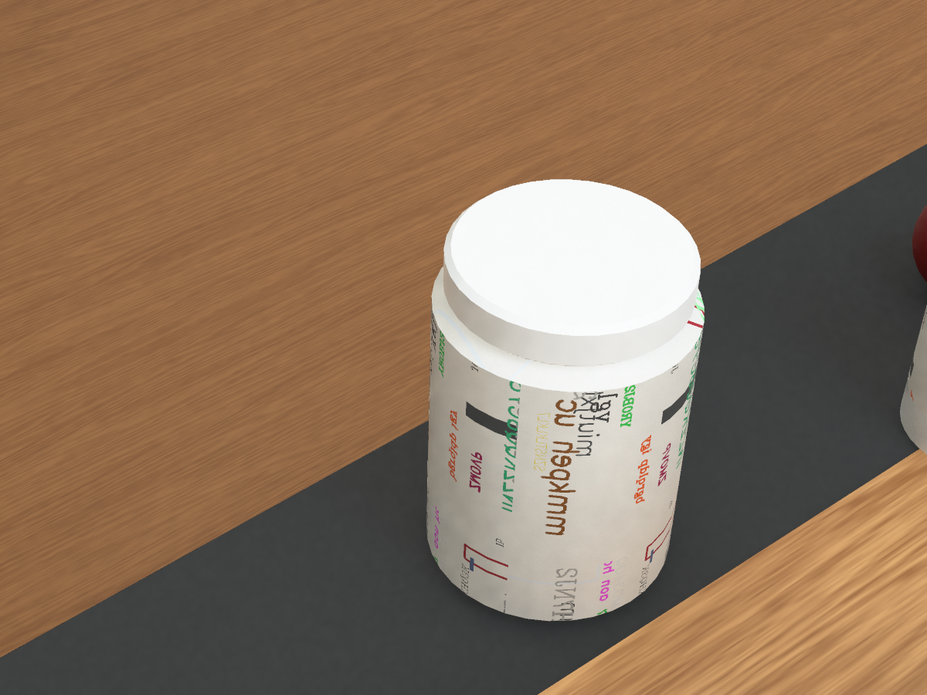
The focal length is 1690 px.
Prompt: How far apart, point to point, are the point at x=602, y=554 and the jar @ x=560, y=396? Use inches.
Response: 2.7 inches

Prompt: Which is farther away in this picture, the jar @ x=560, y=396 or the point at x=249, y=364?
Response: The point at x=249, y=364

Prompt: I'd like the distance from the camera to the point at x=259, y=145. Use inches.
Response: 73.0 inches

Prompt: Please report the distance between the lens and the point at x=602, y=554. Use inches.
Response: 20.7 inches

Prompt: How far into the scene is the point at x=324, y=307, counting from the camera? Use inches.
Response: 64.6 inches

Prompt: How much extra distance from the camera does the point at x=612, y=178 have compared with the point at x=57, y=678? Use inches.
Response: 51.1 inches

Prompt: So is the point at x=917, y=420 further from the camera than 16 inches, would you say?
Response: Yes

